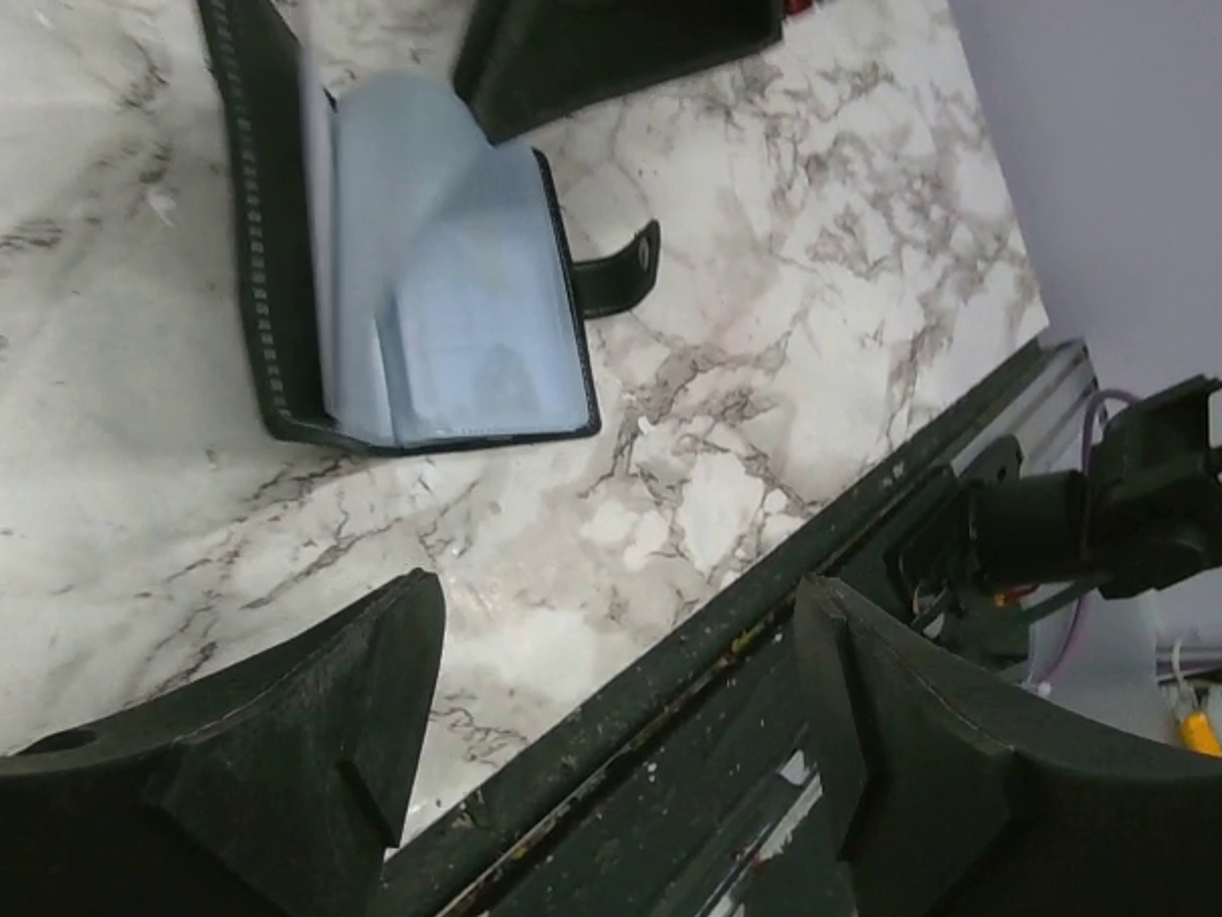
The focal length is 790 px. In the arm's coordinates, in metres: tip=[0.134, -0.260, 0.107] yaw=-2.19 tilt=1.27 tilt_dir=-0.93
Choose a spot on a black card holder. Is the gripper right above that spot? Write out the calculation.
Black card holder: pixel (253, 49)
Where the gripper would land: (383, 632)
Gap right in the image ~ -0.068 m
Gap up in the image ~ 0.102 m
Image right, in the arm's axes = (cos(yaw), sin(yaw)) = (cos(-2.19), sin(-2.19)) = (-0.580, -0.814)
Image up, in the arm's axes = (-sin(yaw), cos(yaw)) = (0.814, -0.580)
Move = gap right * image right + gap up * image up = -0.068 * (-0.580, -0.814) + 0.102 * (0.814, -0.580) = (0.122, -0.004) m
Goal = tip + move = (0.134, -0.260) + (0.122, -0.004) = (0.256, -0.264) m
Length of the move = sqrt(0.122**2 + (-0.004)**2) = 0.122 m
Lined up (within 0.02 m)? 0.122 >= 0.02, so no
